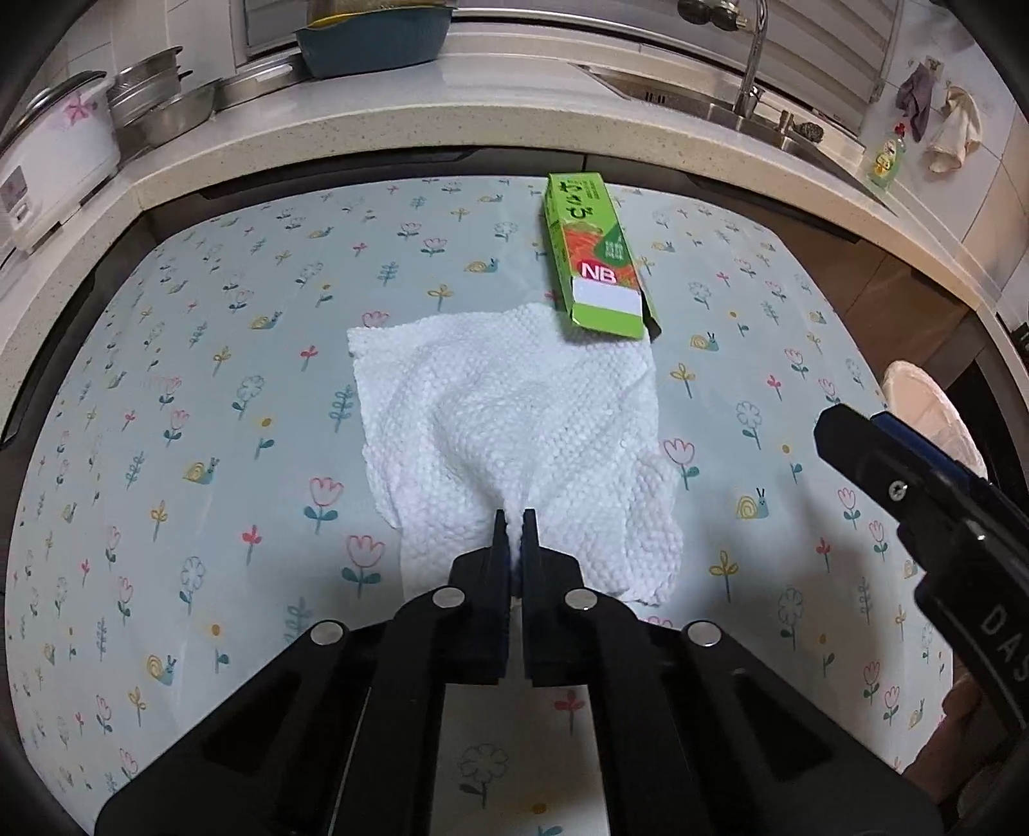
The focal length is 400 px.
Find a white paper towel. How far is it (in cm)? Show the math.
Position in the image: (516, 410)
Endpoints: (369, 483), (657, 444)
Size in pixels = √((657 - 369)² + (483 - 444)²) = 291 px
Physical size ≈ 11.9 cm
Depth = focal length × physical size / size in pixels = 400 × 11.9 / 291 = 16.4 cm
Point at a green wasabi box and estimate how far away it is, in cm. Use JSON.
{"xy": [602, 285], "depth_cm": 18.5}
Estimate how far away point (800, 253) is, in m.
0.392
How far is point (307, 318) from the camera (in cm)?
19.7
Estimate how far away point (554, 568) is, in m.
0.096
